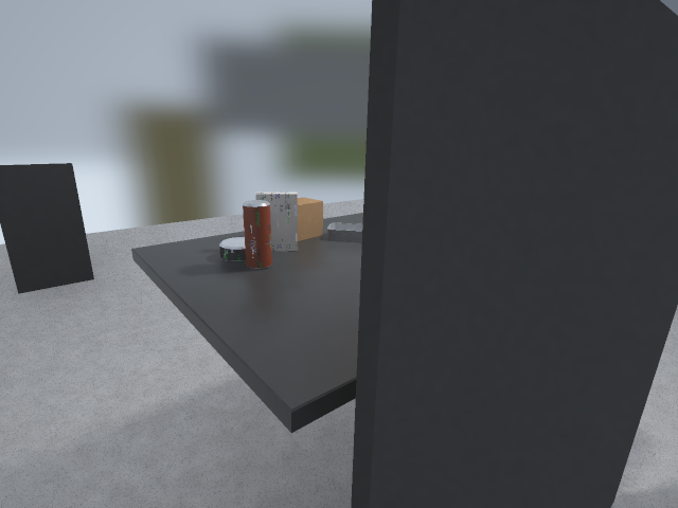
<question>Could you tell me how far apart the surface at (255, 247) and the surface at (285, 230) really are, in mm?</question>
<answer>136</answer>
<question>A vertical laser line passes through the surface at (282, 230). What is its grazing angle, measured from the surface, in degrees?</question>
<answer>0</answer>
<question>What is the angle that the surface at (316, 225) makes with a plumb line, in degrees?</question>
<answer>0</answer>
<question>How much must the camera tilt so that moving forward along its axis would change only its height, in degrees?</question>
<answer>72</answer>
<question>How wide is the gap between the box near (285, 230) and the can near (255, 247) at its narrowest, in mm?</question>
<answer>69</answer>
